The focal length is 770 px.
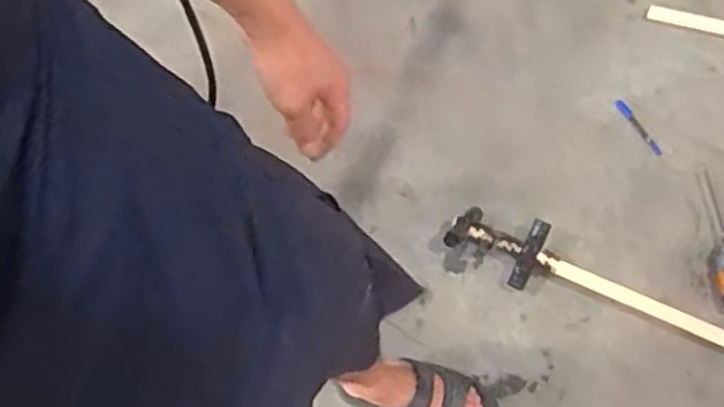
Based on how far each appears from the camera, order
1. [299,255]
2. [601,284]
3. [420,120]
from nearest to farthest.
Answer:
[299,255] < [601,284] < [420,120]

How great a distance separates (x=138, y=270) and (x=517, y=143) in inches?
47.81

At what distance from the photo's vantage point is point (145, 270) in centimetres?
35.8

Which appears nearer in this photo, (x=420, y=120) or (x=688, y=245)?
(x=688, y=245)

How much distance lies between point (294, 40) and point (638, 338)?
94.3 cm

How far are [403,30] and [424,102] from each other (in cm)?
18.6

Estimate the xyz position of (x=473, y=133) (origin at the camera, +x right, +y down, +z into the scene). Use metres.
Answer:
(0.223, -0.134, 1.502)

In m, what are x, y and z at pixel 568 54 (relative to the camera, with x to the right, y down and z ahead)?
(0.420, -0.298, 1.546)

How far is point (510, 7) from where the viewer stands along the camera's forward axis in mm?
1609

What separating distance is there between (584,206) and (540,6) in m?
0.449

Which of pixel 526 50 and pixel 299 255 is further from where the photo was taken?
pixel 526 50

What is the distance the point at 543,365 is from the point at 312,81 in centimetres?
83.9

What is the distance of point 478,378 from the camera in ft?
4.262

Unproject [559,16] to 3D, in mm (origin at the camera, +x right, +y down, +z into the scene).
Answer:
(410, -380, 1578)

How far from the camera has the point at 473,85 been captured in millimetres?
1551

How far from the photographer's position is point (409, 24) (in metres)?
1.632

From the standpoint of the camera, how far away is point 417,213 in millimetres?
1450

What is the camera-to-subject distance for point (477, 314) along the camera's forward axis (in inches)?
53.27

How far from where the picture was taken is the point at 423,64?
1.586 meters

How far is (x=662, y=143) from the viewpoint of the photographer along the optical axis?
143.6 centimetres

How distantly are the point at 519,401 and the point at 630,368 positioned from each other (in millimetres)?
206

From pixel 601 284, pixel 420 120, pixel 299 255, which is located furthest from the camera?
pixel 420 120

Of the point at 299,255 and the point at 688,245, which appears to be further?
the point at 688,245
